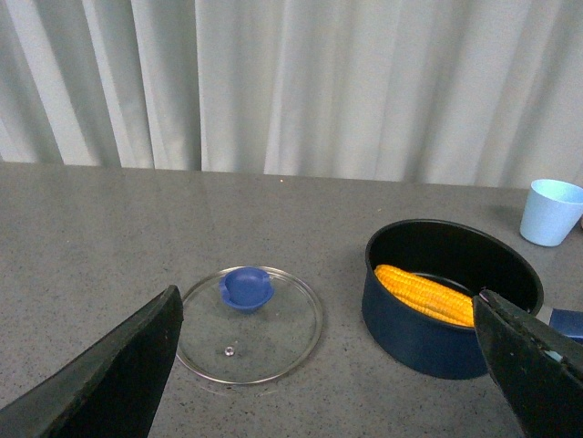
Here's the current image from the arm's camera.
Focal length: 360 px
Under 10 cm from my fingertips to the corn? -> no
